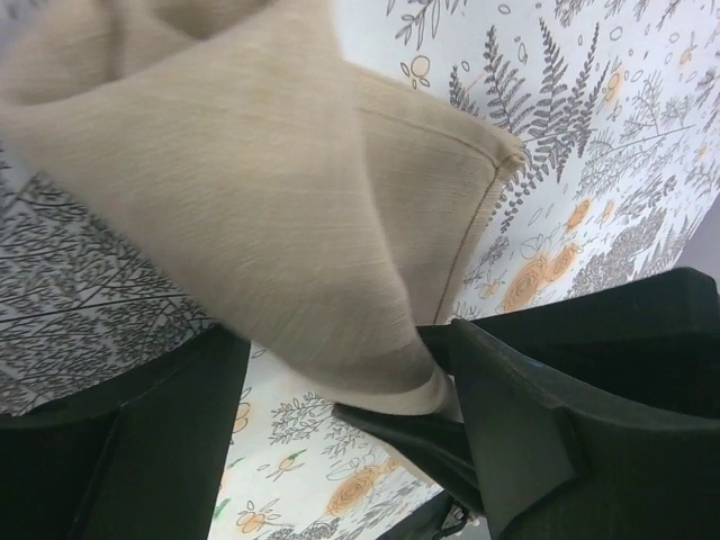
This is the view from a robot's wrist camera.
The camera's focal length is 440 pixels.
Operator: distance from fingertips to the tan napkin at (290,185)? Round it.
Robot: The tan napkin at (290,185) sits 6 centimetres from the gripper's fingertips.
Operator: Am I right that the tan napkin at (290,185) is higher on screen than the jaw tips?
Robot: Yes.
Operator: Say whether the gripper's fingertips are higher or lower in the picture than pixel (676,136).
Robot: The gripper's fingertips are lower in the picture.
